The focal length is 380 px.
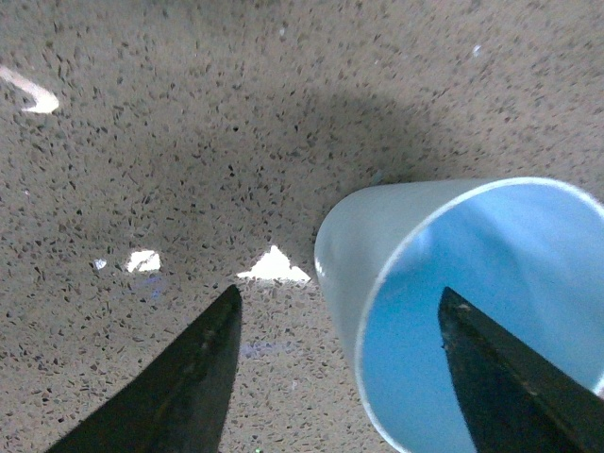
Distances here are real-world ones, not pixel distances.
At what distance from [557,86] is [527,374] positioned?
16.7cm

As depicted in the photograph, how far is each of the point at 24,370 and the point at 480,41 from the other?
0.236 meters

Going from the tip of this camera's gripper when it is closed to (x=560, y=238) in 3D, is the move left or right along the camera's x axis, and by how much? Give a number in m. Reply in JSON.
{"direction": "right", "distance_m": 0.069}

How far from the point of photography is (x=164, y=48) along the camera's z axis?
13.9cm

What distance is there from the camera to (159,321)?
15.6cm

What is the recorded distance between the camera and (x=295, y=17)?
0.483ft

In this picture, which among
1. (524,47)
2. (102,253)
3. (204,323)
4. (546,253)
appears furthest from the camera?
(524,47)

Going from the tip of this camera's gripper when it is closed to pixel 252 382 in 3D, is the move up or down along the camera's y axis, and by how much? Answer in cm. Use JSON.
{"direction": "down", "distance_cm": 4.7}

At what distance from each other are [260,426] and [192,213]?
105 millimetres

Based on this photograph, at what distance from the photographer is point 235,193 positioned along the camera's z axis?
0.154 metres

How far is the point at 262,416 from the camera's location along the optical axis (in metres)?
0.176

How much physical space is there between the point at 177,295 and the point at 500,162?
160 millimetres

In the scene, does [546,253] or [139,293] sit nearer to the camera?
[546,253]

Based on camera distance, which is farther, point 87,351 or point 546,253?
point 87,351

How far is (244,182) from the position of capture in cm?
15.4

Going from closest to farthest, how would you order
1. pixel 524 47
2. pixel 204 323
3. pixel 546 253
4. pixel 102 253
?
pixel 204 323 < pixel 546 253 < pixel 102 253 < pixel 524 47

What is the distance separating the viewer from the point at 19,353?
0.146m

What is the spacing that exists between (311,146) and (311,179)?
0.014m

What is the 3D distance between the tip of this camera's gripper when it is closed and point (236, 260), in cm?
6.9

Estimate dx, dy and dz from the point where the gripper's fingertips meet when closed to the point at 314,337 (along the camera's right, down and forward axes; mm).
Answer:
(-3, 27, 72)

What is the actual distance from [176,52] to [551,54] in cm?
16.9

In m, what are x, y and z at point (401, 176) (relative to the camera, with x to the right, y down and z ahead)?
(0.045, -0.025, 0.168)

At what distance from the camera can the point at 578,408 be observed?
0.204 ft

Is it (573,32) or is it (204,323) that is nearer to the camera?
(204,323)

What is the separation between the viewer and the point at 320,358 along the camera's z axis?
0.579ft

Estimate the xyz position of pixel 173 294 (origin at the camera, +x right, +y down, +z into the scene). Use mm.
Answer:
(-53, 26, 156)

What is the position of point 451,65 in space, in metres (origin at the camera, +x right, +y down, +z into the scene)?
(0.066, -0.073, 0.165)
